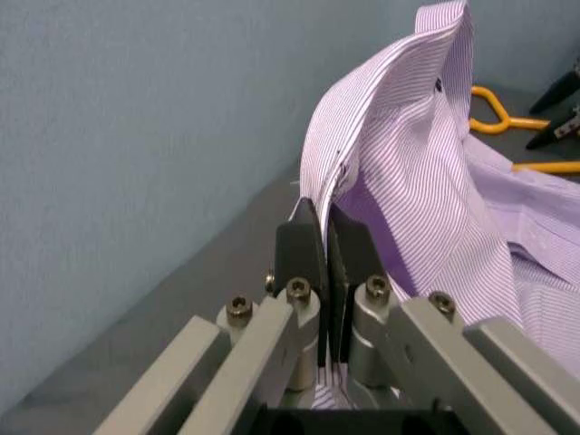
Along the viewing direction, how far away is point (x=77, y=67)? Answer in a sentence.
Point (x=77, y=67) sits 0.306 metres from the camera.
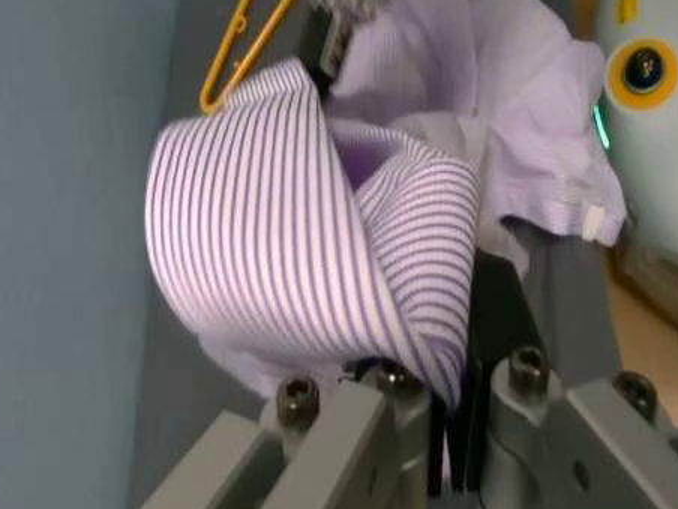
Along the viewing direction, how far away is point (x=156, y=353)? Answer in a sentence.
Point (x=156, y=353) sits 0.676 metres from the camera.
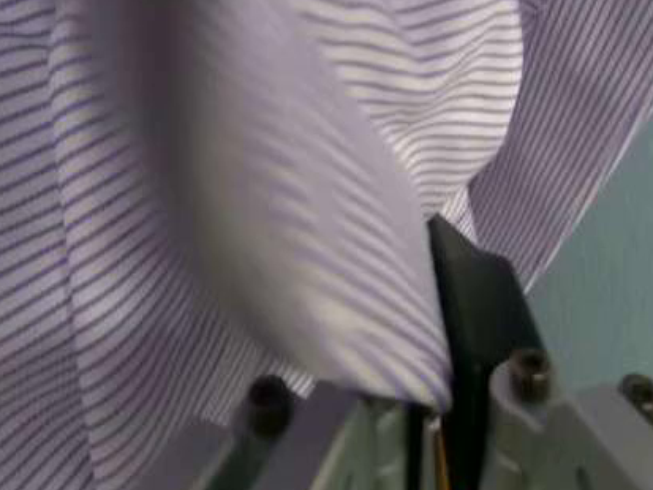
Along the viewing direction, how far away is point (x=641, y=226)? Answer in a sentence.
Point (x=641, y=226) sits 0.357 metres from the camera.
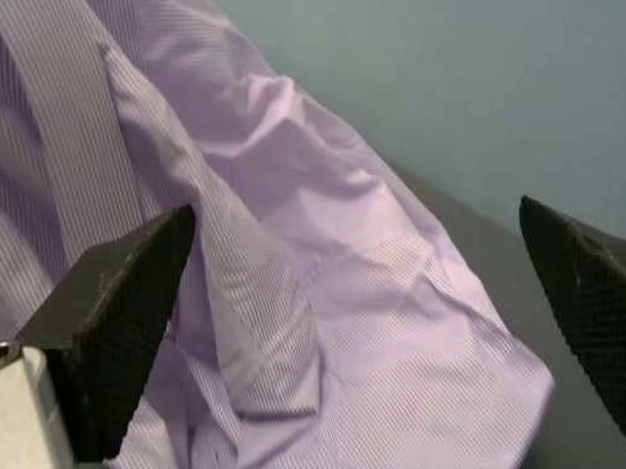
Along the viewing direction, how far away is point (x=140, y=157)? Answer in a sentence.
Point (x=140, y=157) sits 0.237 metres from the camera.
